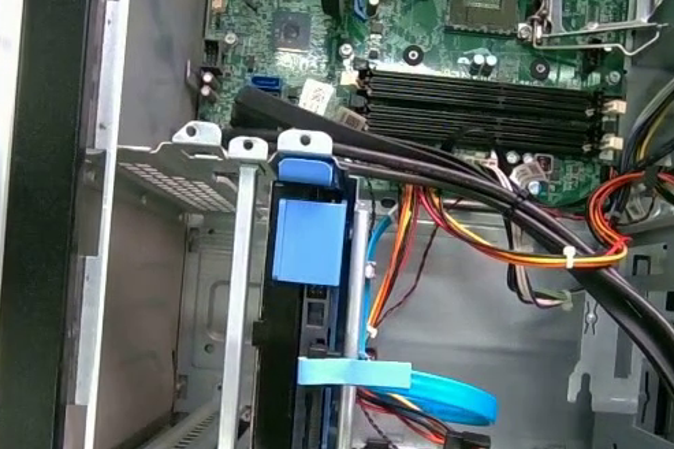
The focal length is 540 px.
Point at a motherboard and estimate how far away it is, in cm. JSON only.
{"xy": [421, 55], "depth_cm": 31.0}
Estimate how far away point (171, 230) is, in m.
0.291
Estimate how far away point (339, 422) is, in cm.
18.3
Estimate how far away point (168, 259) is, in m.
0.291
